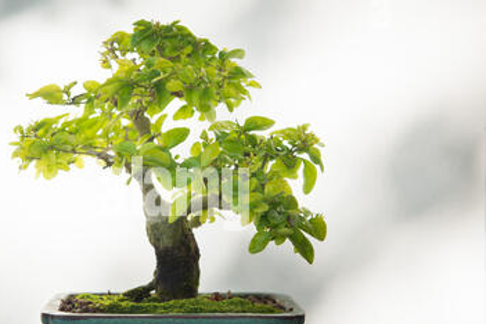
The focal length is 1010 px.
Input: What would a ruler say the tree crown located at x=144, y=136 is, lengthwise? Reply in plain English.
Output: At its longest, the tree crown located at x=144, y=136 measures roughly 10.3 inches.
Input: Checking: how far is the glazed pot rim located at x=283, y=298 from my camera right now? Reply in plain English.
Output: The z-distance from the camera to the glazed pot rim located at x=283, y=298 is 36.6 inches.
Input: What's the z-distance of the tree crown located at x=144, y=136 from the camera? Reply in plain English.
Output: Measured from the camera, the tree crown located at x=144, y=136 is 34.6 inches away.
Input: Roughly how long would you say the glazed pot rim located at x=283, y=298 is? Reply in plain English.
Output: Based on the photo, the length of the glazed pot rim located at x=283, y=298 is estimated at 8.6 inches.
